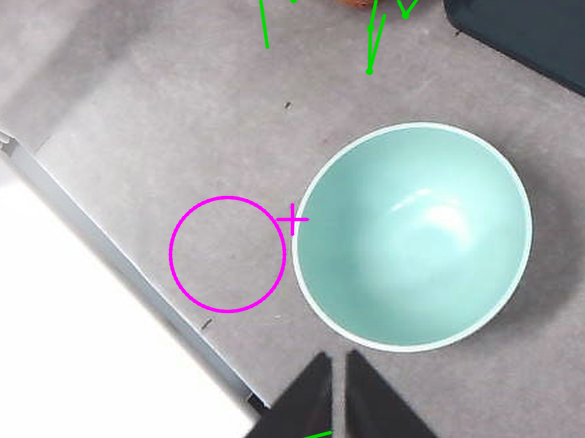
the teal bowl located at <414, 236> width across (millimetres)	127
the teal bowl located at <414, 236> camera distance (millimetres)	354
